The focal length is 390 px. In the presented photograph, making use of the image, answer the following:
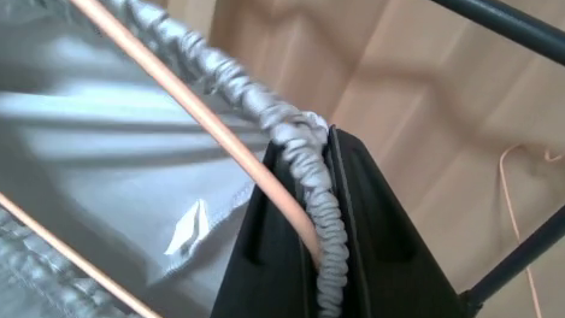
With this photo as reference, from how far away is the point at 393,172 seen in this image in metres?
0.647

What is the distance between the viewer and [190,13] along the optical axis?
66.3 cm

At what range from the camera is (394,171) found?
645mm

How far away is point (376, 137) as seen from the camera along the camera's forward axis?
63.4 centimetres

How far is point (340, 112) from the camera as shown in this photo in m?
0.639
